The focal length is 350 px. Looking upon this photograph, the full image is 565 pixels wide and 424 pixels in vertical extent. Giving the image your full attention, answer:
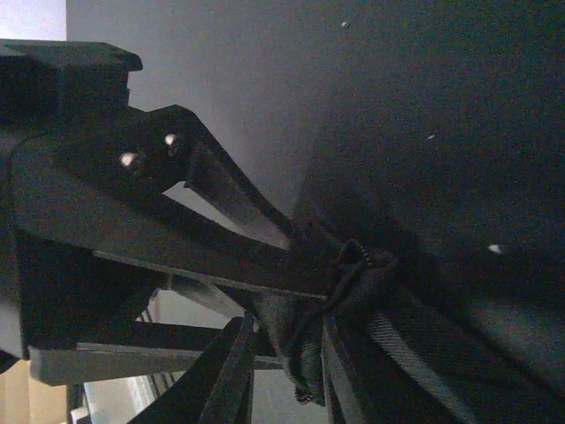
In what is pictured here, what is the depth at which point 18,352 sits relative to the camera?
0.094 m

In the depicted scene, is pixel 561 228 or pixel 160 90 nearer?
pixel 561 228

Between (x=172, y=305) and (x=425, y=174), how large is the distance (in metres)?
0.215

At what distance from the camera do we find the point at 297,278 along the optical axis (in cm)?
9.3

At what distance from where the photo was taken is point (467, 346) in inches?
3.26

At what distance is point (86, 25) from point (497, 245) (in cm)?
47.9

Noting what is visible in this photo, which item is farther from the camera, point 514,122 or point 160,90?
point 160,90

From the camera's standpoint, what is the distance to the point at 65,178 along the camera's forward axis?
2.92 inches

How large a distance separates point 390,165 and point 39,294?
0.101m

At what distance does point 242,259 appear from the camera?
9.0 cm

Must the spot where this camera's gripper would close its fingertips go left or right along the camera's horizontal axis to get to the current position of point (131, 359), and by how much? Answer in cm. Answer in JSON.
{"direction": "left", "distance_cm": 4.7}

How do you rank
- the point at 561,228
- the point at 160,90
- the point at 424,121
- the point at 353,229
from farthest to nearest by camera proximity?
the point at 160,90
the point at 353,229
the point at 424,121
the point at 561,228

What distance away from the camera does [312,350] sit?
3.86 inches

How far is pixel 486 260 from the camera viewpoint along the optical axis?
8.2 cm

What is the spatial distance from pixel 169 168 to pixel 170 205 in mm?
30

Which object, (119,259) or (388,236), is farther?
(388,236)

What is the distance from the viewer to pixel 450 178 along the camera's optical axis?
87mm

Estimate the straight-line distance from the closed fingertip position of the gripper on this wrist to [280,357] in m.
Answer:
0.013

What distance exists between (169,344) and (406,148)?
8.7 centimetres

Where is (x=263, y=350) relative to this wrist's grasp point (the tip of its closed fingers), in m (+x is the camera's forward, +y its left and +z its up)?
(0.011, 0.008, -0.009)

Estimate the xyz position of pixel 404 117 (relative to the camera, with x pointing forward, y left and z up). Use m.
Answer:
(0.095, -0.035, 0.027)

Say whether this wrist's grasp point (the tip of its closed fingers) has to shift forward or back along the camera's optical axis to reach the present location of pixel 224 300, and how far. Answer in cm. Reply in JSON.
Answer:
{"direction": "forward", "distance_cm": 2.2}

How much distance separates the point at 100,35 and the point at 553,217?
0.418 m

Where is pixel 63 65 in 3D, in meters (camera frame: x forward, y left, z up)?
(0.092, 0.058, 0.040)

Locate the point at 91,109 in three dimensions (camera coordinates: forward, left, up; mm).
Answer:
(105, 57, 32)

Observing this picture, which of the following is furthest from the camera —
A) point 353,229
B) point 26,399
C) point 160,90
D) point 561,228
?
point 26,399

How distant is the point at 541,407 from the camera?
71 mm
